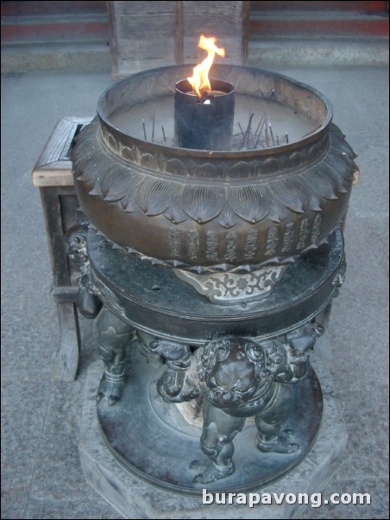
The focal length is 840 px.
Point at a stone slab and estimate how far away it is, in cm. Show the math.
Position in the image: (192, 507)
Edge pixels: (84, 473), (337, 463)
Size in pixels = sqrt((337 - 84)^2 + (473 - 463)^2) = 253 px
Real size: about 82.0 cm
Depth = focal length * real size / size in pixels = 840 * 82.0 / 253 = 272.3 cm
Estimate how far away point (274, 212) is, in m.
2.159
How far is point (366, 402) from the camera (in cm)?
313.4
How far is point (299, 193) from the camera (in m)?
2.193
